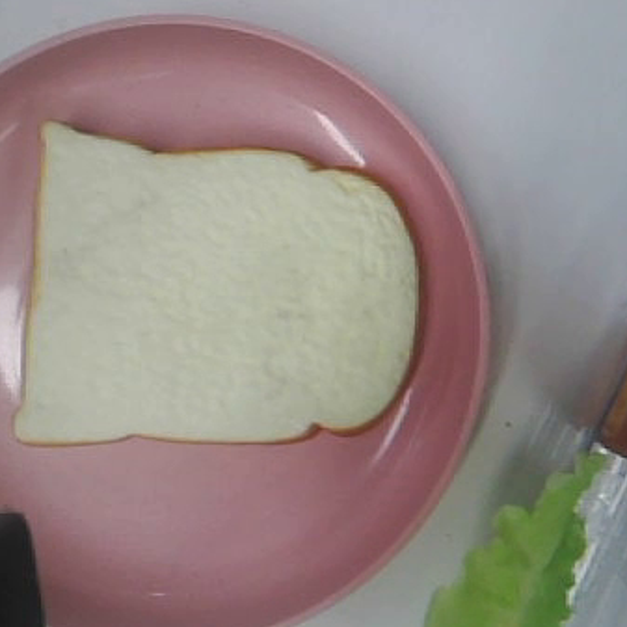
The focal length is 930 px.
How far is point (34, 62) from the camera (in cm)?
30.4
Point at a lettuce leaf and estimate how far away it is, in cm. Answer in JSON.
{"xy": [493, 624], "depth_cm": 27.3}
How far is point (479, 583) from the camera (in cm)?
25.9
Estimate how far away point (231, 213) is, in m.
0.309
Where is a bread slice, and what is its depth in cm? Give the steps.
Pixel: (224, 294)
Endpoints: (33, 281), (415, 316)
Size in pixels = sqrt((415 - 33)^2 + (316 - 281)^2) = 384 px
True size ≈ 12.6 cm
Depth = focal length * true size / size in pixels = 930 * 12.6 / 384 = 30.5 cm
